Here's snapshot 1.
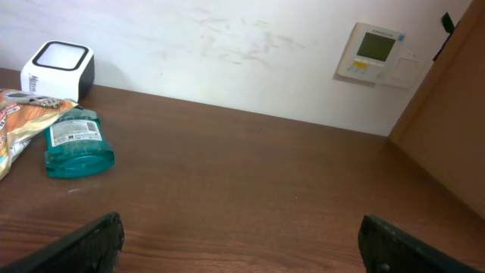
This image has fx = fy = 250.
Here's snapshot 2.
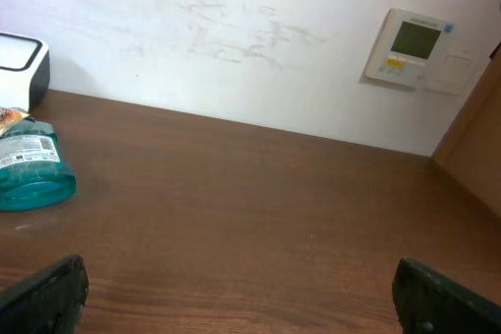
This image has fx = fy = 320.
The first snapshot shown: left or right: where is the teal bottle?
Left.
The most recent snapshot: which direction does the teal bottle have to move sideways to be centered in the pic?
Right.
